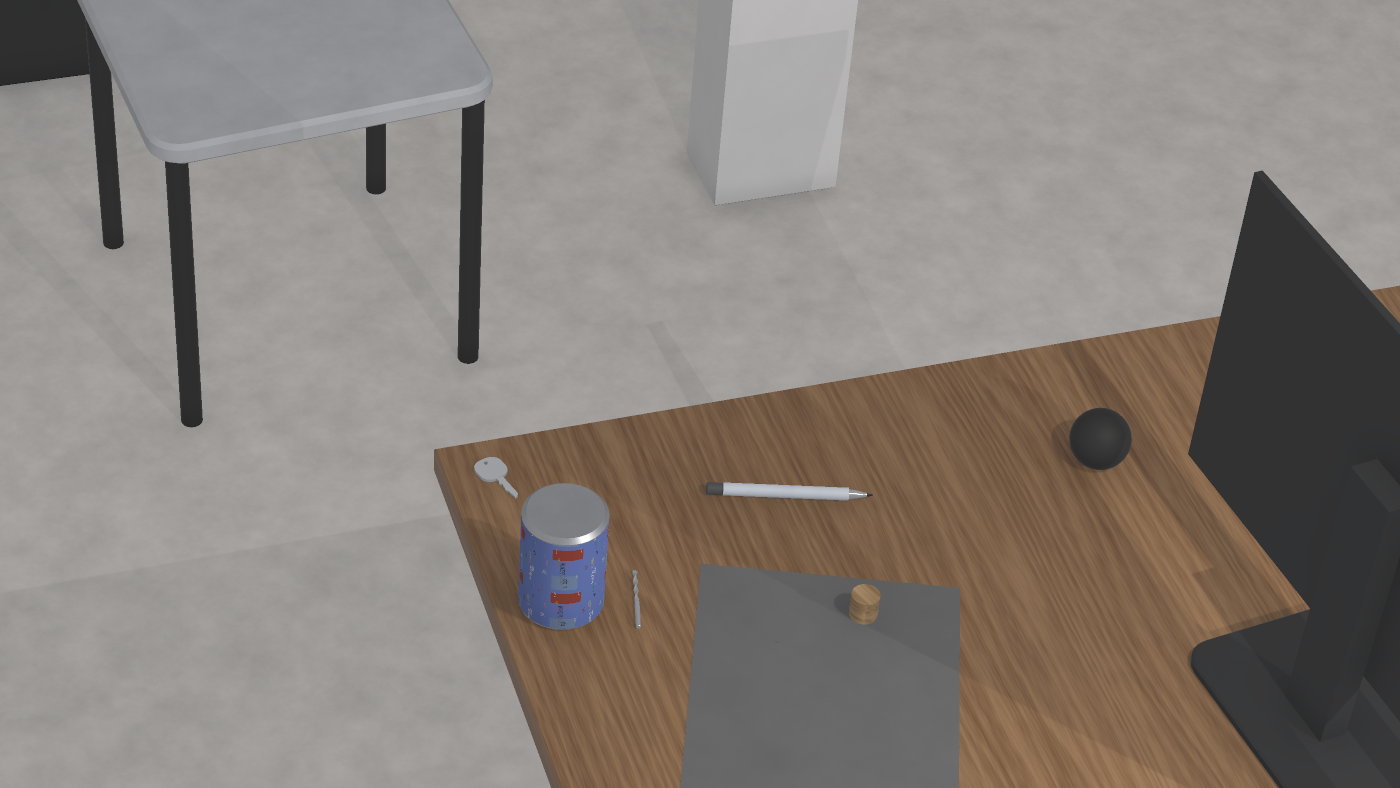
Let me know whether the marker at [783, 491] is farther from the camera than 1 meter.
Yes
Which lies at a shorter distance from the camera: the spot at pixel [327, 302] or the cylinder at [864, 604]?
The cylinder at [864, 604]
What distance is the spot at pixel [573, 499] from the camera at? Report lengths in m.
2.62 meters
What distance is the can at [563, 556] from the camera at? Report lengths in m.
2.60 meters
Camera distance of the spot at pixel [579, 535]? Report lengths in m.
2.59 meters
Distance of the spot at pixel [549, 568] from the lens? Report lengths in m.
2.61 meters
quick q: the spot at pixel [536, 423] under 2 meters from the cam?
No
